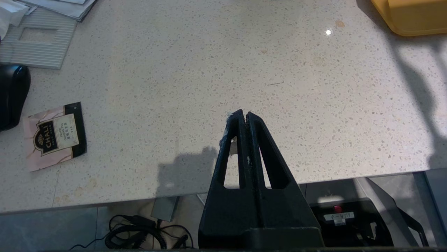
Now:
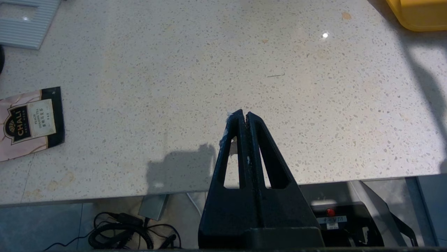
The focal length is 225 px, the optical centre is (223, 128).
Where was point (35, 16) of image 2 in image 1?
[55, 39]
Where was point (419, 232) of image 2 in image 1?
[429, 227]
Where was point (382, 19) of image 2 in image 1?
[373, 25]
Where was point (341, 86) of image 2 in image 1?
[336, 91]
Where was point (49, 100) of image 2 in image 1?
[72, 114]
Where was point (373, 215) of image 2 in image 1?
[380, 210]
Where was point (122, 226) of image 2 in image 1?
[136, 228]
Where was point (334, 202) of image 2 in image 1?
[341, 199]
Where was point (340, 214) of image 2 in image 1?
[347, 210]
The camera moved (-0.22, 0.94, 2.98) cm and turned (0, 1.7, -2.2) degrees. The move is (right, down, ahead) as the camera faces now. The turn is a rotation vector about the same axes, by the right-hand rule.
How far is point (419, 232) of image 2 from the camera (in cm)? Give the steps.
Match in image 1: (429, 227)
Lens distortion: small
Without the rotation = (429, 227) rotated by (0, -1.7, 2.2) degrees = (413, 232)
Disparity in x = 413 - 419 = -6 px, too small to triangulate
Estimated depth ~ 102.9 cm
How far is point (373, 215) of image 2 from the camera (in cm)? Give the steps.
Match in image 1: (380, 210)
Lens distortion: small
Without the rotation = (380, 210) rotated by (0, -1.7, 2.2) degrees = (367, 214)
Disparity in x = 367 - 373 = -6 px, too small to triangulate
Estimated depth ~ 84.1 cm
